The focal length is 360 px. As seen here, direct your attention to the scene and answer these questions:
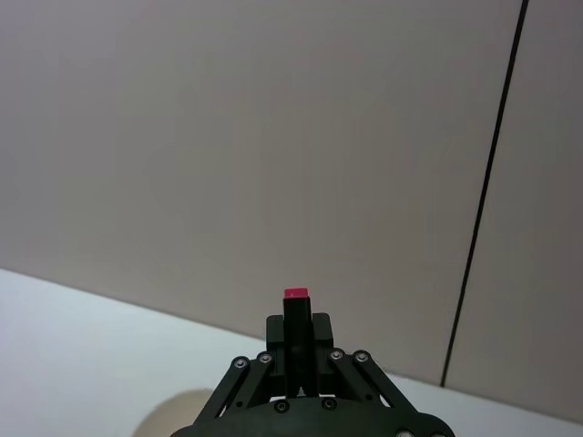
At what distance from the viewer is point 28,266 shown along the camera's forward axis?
63.7 cm

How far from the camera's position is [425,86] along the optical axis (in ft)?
1.010

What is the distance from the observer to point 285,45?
339mm

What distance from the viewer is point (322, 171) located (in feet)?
1.227

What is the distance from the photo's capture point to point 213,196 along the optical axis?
1.437ft

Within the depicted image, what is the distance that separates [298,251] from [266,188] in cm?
8.3

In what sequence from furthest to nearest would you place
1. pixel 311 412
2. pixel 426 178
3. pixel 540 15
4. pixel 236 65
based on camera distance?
pixel 236 65
pixel 426 178
pixel 540 15
pixel 311 412

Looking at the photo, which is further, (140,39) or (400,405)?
(140,39)

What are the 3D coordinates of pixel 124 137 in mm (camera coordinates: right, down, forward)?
(-208, -104, 450)

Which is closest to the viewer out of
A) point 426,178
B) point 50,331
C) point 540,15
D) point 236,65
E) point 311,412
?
point 311,412

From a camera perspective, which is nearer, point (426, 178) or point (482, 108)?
point (482, 108)

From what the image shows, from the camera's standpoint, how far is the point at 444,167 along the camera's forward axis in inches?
12.89

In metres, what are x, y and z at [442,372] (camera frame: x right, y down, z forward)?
(0.178, 0.179, 0.413)

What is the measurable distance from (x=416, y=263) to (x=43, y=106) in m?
0.510

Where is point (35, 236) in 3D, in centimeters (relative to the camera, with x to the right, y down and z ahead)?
(-42.4, 2.9, 59.3)

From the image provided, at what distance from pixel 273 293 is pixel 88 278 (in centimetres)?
33.5

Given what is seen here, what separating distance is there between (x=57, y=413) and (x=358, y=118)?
0.453 meters

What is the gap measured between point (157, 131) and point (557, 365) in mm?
503

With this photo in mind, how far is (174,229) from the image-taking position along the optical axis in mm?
483

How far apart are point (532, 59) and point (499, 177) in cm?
9.5

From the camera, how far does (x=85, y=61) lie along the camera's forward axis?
42.5 cm

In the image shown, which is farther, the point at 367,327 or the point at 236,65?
the point at 367,327

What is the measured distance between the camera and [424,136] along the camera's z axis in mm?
324
